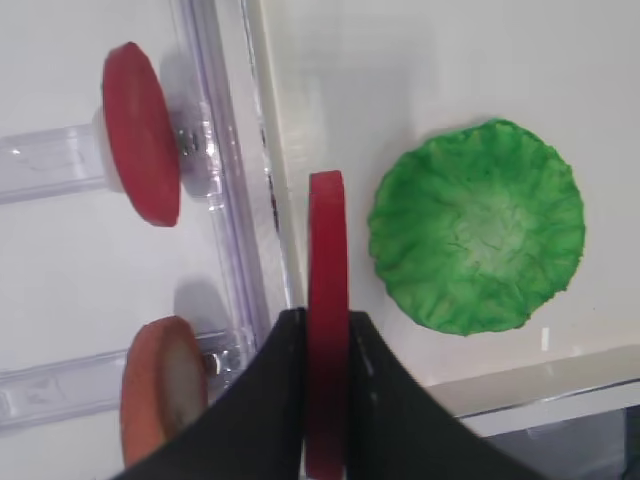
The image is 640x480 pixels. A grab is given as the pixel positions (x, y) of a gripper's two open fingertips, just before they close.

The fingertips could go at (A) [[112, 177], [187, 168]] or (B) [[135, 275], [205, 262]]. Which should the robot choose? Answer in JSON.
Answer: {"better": "A", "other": "misses"}

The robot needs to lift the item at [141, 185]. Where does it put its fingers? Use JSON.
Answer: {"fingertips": [[105, 146], [180, 133]]}

